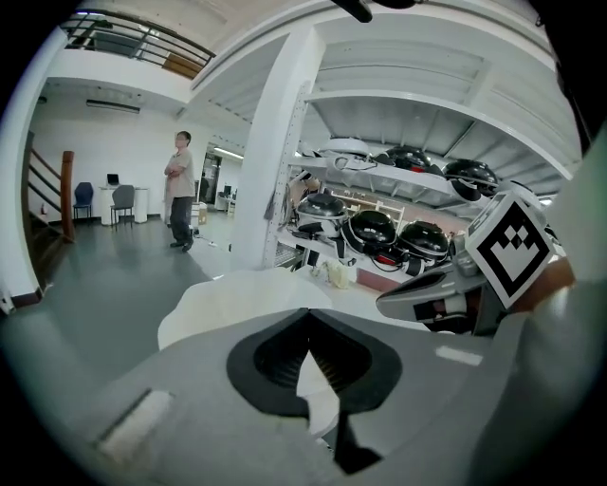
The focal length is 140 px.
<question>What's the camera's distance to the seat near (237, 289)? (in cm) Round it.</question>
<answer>The depth is 69 centimetres.</answer>
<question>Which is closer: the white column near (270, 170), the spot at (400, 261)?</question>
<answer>The nearer one is the spot at (400, 261).</answer>
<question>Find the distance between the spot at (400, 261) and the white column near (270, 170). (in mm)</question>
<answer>roughly 810 millimetres</answer>
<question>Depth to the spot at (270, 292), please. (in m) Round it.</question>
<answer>0.70 metres or so.</answer>
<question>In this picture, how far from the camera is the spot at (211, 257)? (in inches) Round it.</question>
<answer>Roughly 82 inches from the viewpoint.</answer>
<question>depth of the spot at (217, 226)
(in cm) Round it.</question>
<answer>Roughly 375 centimetres.</answer>
